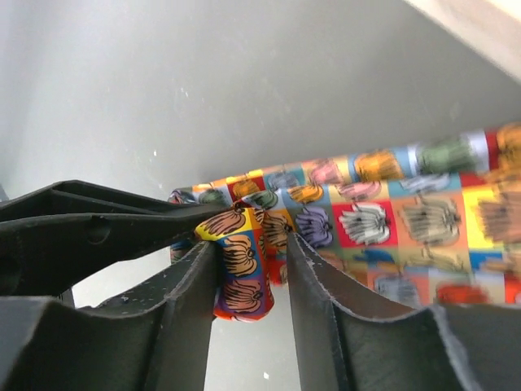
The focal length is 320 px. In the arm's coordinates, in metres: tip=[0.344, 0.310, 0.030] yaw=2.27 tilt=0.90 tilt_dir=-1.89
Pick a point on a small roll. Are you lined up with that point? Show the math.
Small roll: at (245, 278)
Going straight down, the gripper lands at: (252, 241)
Gap right in the picture ≈ 0.007 m, after correcting for the viewing angle (in raw pixels, the point is left of the landing spot)
Gap up in the picture ≈ -0.011 m
Picture right, in the arm's axes = (cos(yaw), sin(yaw)) = (cos(2.27), sin(2.27)) = (-0.644, 0.765)
Picture up, in the arm's axes = (-sin(yaw), cos(yaw)) = (-0.765, -0.644)
Move = gap right × picture right + gap up × picture up = 0.007 × (-0.644, 0.765) + (-0.011) × (-0.765, -0.644) = (0.004, 0.012) m
Target = tip + move = (0.344, 0.310) + (0.004, 0.012) = (0.348, 0.322) m
Length of the move = √(0.004² + 0.012²) = 0.013 m
Lined up (within 0.02 m)? 0.013 < 0.02, so yes
